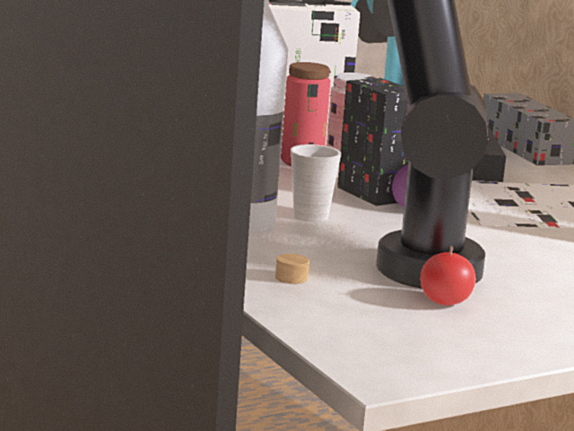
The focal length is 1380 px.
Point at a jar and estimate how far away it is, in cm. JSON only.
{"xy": [305, 107], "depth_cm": 203.1}
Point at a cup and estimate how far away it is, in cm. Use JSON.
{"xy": [313, 180], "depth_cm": 179.8}
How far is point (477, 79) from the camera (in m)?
2.533
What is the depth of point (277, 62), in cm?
170.3
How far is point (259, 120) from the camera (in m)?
1.714
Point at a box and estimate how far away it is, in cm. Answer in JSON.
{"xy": [530, 128], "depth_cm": 218.9}
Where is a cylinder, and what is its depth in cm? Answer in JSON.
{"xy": [291, 268], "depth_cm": 158.9}
